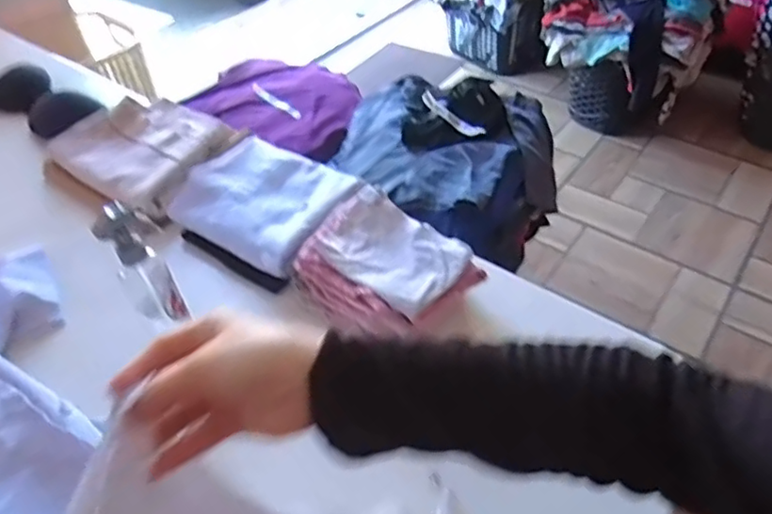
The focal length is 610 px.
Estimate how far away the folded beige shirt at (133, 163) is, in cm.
97.3
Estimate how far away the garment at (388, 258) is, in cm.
75.6
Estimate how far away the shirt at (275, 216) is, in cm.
85.9
